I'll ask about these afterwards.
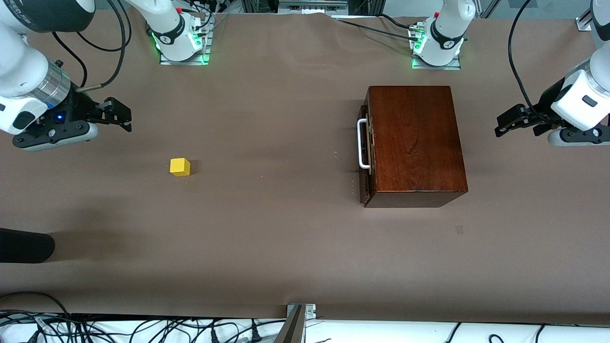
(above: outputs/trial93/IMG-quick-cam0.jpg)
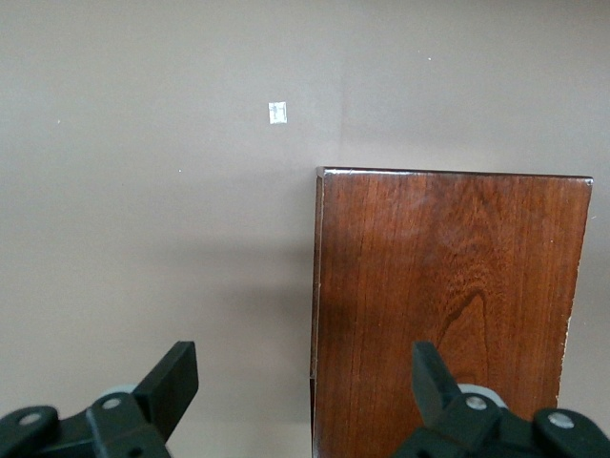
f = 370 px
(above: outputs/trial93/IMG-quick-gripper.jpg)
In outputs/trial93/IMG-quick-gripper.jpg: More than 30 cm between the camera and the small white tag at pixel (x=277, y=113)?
yes
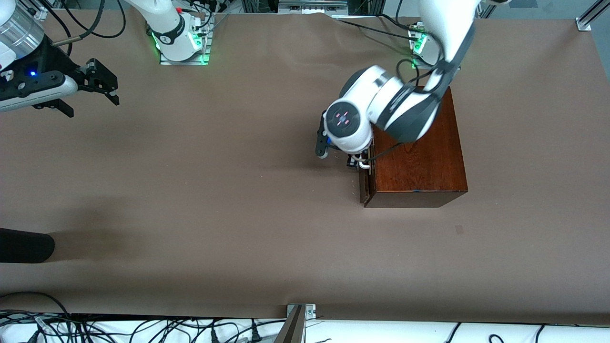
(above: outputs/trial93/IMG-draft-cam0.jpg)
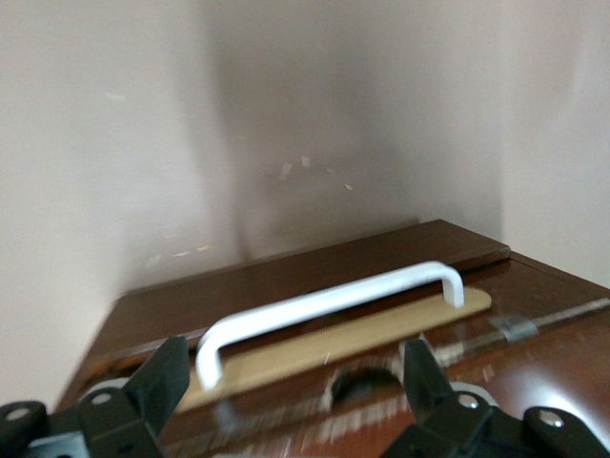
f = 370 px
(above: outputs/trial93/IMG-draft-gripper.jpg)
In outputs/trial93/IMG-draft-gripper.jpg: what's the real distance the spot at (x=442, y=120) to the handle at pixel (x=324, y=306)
Just about 25.1 cm.
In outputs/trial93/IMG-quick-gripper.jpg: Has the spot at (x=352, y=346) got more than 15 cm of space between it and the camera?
yes
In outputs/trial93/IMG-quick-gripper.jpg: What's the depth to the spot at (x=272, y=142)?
It's 54.2 cm away.
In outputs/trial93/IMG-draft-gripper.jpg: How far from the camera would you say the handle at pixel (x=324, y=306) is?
It's about 21.3 cm away.
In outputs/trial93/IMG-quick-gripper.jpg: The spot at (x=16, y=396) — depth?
Looks like 60.6 cm.
